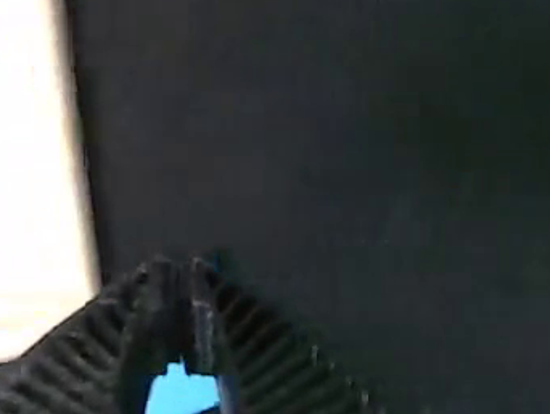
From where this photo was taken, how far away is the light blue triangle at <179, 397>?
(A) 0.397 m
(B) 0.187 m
(B) 0.187 m
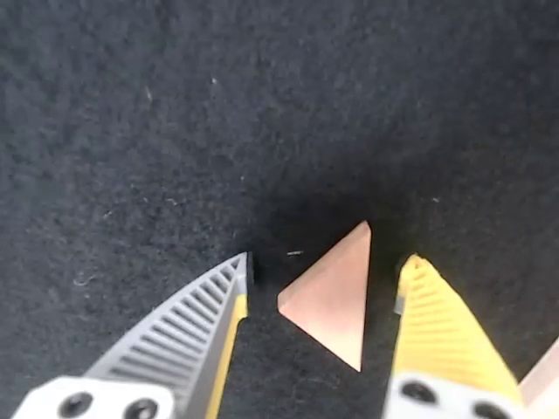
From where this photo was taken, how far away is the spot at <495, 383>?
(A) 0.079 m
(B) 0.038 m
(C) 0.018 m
(A) 0.079 m
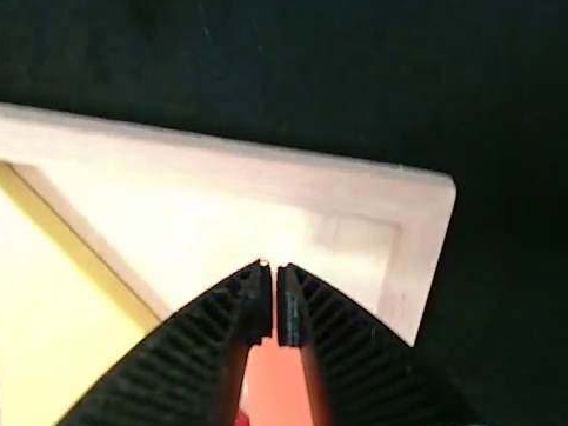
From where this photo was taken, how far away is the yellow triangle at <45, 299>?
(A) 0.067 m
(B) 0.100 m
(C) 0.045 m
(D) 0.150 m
(D) 0.150 m
